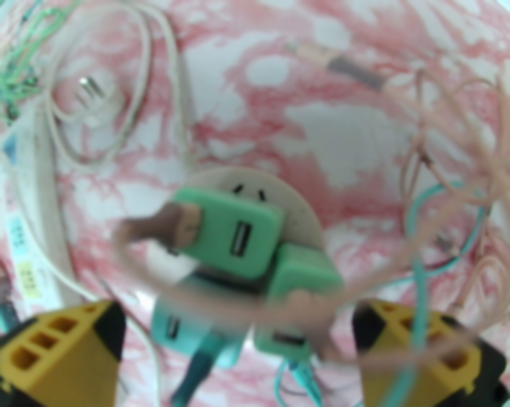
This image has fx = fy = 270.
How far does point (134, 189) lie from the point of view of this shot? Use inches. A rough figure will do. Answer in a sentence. From the viewpoint of this photo, point (134, 189) is 7 in away.
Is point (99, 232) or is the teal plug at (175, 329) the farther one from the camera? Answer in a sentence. Between point (99, 232) and the teal plug at (175, 329), the one lying at greater depth is point (99, 232).
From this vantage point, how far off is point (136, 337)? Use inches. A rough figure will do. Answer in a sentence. Seen from the camera, point (136, 337) lies at a depth of 7 in.
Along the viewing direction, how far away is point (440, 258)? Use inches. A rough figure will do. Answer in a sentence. In this image, the depth of point (440, 258) is roughly 5 in.
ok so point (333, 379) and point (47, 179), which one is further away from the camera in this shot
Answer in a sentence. Of point (333, 379) and point (47, 179), the one sitting further away is point (47, 179).
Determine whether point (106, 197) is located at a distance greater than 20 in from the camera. no
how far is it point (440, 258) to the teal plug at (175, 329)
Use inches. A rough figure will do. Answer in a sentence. A string stretched from point (440, 258) to the teal plug at (175, 329) would measure 7 in.
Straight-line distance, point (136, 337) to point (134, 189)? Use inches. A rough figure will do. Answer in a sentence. Between point (136, 337) and point (134, 189), the distance is 5 in.
